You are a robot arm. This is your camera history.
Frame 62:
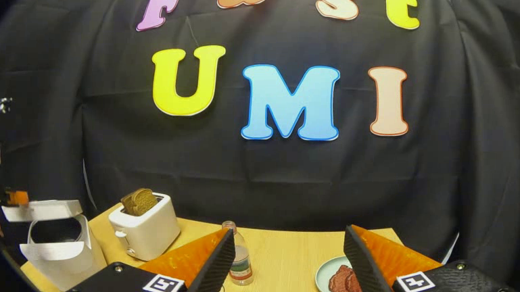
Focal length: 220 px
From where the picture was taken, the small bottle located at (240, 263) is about 0.42 m away.
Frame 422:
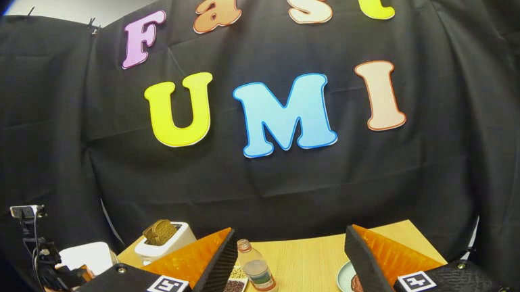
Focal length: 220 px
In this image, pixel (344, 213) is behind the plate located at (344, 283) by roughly 0.33 m.
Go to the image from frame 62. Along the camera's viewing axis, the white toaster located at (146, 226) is 0.50 m out.
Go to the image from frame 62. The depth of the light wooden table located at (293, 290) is 0.41 m.
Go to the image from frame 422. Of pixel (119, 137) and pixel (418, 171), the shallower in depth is pixel (418, 171).
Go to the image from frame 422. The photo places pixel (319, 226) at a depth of 0.78 m.
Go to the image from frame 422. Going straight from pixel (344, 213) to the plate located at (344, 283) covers 0.37 m.
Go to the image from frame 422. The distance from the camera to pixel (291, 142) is 0.79 m.
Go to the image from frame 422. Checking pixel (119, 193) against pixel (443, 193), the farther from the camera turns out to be pixel (119, 193).
